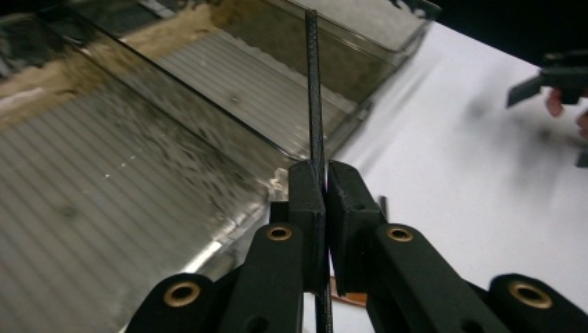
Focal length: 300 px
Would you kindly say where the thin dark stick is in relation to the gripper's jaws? The thin dark stick is between the gripper's two jaws.
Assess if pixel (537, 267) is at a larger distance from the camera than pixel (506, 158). No
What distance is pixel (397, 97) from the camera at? 37 centimetres
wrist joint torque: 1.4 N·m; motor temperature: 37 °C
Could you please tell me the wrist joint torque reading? 1.4 N·m
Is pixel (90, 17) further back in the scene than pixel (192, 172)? Yes
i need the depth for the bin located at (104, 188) 24 centimetres
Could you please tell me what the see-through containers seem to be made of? Clear plastic
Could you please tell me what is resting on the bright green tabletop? The tabletop is actually white; clear containers are on it.
